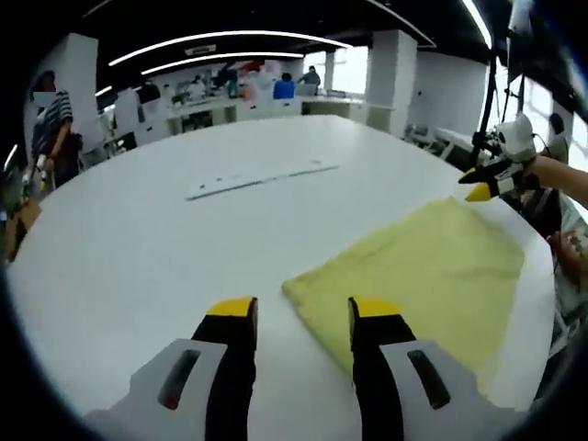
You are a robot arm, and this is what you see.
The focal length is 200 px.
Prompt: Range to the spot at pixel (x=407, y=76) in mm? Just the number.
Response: 2912

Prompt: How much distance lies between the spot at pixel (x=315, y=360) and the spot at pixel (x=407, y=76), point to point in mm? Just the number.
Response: 4729

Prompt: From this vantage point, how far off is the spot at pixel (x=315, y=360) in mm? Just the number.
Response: 117

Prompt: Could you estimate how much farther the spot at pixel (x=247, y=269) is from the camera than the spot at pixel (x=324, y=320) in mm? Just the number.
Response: 43

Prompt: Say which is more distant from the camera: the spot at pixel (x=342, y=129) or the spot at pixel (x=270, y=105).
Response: spot at pixel (x=270, y=105)

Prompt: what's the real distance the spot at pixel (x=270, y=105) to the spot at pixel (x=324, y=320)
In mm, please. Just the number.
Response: 2294

